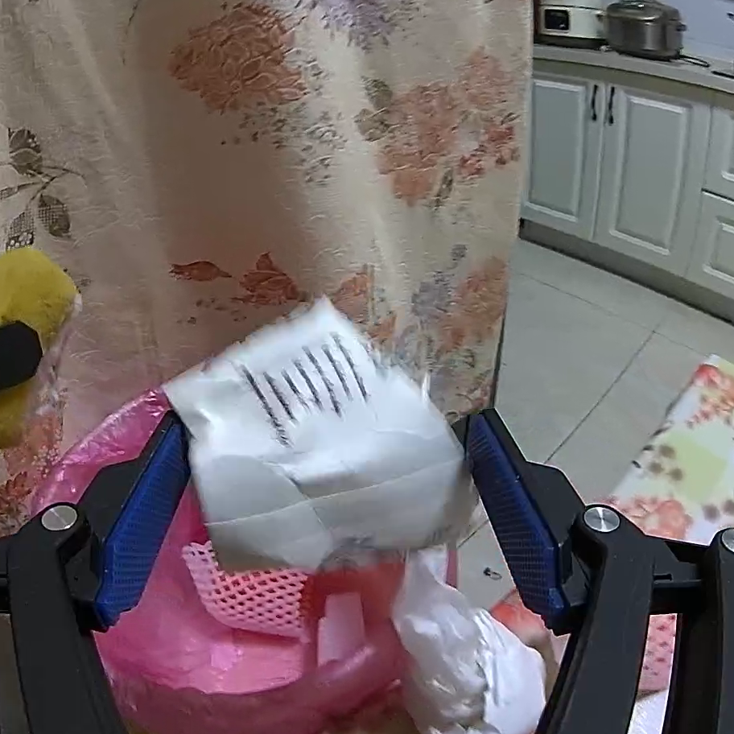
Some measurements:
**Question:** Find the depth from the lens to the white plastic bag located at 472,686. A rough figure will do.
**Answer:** approximately 16 centimeters

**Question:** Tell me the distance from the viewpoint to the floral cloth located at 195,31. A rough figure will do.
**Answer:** approximately 26 centimeters

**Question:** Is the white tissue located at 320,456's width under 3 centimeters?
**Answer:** no

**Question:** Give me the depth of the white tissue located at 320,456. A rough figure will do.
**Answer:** approximately 10 centimeters

